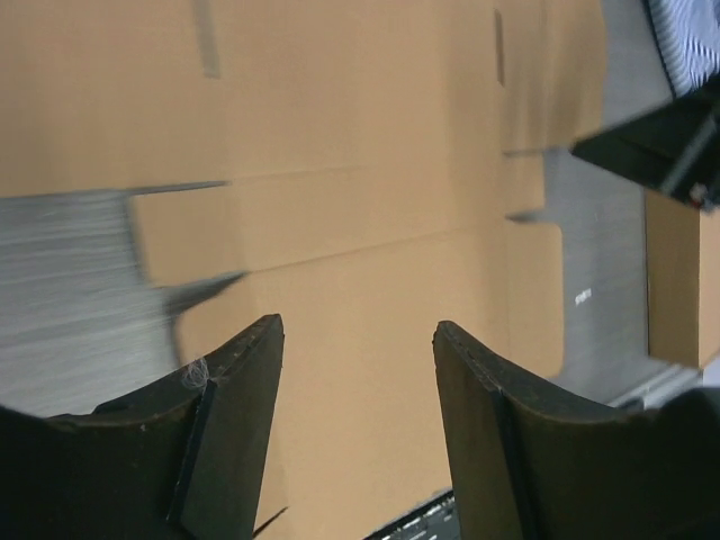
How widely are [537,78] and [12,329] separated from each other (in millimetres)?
454

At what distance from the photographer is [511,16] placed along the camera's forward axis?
1.284 feet

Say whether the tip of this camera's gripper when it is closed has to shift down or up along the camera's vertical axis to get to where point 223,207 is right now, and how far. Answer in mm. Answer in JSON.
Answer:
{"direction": "up", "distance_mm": 57}

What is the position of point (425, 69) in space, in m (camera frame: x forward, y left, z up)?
(0.347, -0.052, 0.160)

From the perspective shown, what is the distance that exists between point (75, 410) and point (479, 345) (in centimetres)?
24.0

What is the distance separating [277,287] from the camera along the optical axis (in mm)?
302

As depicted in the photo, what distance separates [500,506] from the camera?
0.078 metres

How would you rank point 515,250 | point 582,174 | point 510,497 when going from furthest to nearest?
point 582,174
point 515,250
point 510,497

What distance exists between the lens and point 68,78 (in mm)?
226

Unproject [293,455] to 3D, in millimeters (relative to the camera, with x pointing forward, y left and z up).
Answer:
(326, 50, -136)

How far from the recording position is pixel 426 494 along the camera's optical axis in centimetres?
40.9

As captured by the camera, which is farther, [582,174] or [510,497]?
[582,174]

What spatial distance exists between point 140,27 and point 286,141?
101 mm

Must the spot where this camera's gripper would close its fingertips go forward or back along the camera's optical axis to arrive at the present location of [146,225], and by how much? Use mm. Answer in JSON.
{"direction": "forward", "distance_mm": 104}

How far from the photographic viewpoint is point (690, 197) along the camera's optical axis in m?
0.301

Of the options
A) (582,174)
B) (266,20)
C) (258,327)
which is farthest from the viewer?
(582,174)

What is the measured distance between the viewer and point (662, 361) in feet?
2.101

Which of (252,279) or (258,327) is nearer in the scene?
(258,327)

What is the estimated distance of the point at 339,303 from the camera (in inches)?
12.99

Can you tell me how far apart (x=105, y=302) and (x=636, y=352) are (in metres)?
0.631

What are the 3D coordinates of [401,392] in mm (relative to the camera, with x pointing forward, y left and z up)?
(375, -35, -102)

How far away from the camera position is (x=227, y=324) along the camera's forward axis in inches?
11.26

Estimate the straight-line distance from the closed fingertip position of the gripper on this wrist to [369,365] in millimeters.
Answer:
211

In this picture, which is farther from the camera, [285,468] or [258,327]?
[285,468]

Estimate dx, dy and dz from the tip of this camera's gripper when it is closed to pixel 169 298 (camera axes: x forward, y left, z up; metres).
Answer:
(0.116, 0.114, 0.001)

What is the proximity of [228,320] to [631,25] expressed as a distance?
0.545 metres

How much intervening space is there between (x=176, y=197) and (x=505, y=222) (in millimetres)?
293
